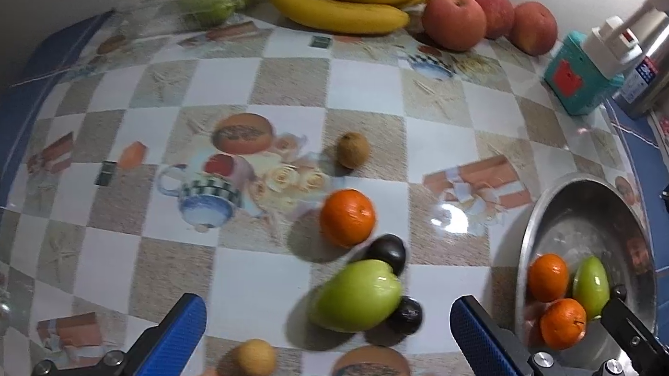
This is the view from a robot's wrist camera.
Tell me if the small brown fruit at (x=353, y=150) is wider than 0.01 m.
Yes
Please determine how far apart the green apple at (x=364, y=292) and the steel bowl at (x=574, y=216) are.
Approximately 0.225 m
